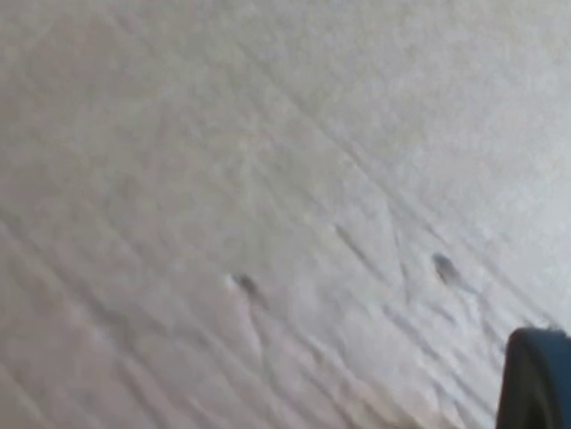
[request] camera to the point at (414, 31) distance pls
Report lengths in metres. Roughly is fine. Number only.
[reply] 0.17
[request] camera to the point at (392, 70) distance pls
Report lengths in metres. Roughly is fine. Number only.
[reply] 0.16
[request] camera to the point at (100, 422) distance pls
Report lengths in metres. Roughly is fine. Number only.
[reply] 0.11
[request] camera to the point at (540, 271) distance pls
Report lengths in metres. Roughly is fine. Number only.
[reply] 0.15
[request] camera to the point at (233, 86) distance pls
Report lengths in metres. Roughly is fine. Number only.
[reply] 0.14
